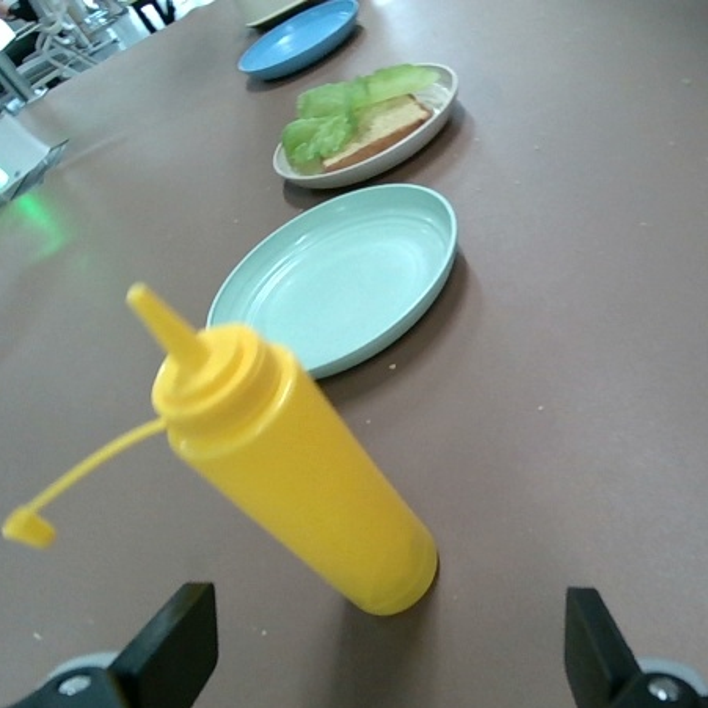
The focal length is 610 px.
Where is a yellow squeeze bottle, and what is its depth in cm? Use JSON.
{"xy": [247, 416], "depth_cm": 18.3}
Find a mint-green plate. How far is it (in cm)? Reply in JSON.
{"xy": [350, 273], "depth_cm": 46.3}
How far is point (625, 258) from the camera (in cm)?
37.0
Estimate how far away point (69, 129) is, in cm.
117.6
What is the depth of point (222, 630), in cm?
30.3
